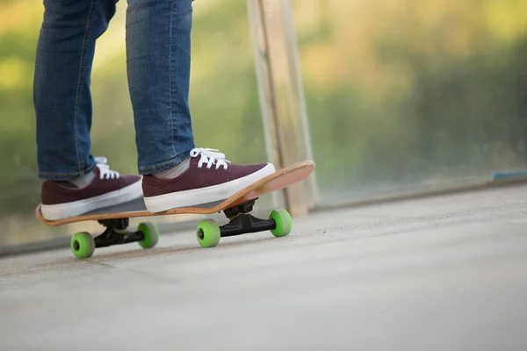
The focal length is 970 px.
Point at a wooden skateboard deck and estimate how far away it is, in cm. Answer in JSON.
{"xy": [204, 208], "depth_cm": 189.1}
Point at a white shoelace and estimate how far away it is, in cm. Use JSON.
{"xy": [210, 158], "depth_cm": 192.5}
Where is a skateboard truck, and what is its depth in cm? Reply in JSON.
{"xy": [242, 224], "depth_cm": 196.4}
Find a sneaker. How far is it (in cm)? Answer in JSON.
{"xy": [202, 182], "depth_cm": 189.2}
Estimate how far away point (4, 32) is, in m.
2.685
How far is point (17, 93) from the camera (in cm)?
268.5
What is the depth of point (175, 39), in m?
1.846
